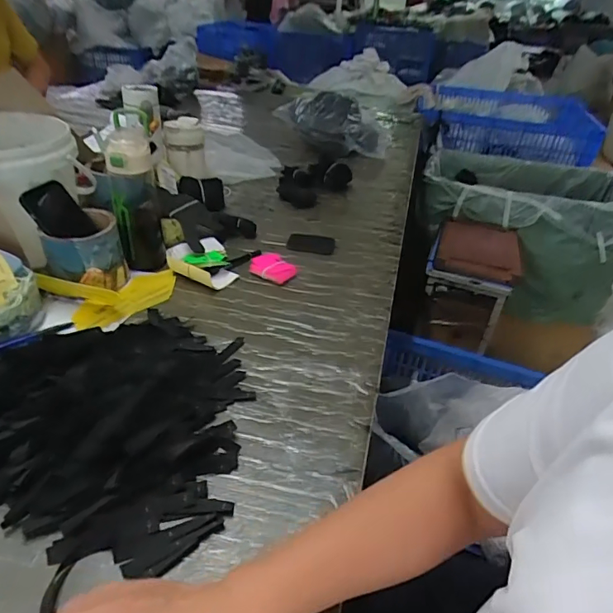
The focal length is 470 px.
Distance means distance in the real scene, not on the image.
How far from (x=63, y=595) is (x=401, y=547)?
27.5 centimetres

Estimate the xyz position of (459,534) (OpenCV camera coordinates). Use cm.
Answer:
(12.2, 18.2, 37.4)

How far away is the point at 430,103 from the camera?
6.547 feet

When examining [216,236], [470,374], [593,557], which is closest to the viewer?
[593,557]

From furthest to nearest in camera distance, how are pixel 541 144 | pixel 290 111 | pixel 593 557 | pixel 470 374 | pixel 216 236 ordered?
1. pixel 541 144
2. pixel 290 111
3. pixel 470 374
4. pixel 216 236
5. pixel 593 557

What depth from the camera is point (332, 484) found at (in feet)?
1.560

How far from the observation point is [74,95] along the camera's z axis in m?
1.541

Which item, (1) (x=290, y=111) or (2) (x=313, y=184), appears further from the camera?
(1) (x=290, y=111)

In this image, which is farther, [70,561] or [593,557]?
[70,561]

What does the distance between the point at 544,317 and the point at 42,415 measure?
150.9 cm

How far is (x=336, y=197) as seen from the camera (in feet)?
3.657

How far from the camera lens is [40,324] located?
2.097ft

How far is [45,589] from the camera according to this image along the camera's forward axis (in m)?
0.382

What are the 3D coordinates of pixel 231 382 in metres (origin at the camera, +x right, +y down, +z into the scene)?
(-0.093, 0.095, 0.583)

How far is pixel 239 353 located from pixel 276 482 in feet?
0.657

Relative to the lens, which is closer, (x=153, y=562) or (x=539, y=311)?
(x=153, y=562)

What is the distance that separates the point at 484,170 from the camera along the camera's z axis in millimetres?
1800

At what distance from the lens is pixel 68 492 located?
1.435 feet

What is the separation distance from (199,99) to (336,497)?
5.118 ft

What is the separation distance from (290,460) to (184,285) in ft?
1.212

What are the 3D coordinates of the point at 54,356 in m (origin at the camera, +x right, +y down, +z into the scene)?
(-0.305, 0.060, 0.568)

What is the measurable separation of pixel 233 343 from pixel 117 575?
12.32 inches

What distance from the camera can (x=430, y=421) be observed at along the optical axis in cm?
84.2
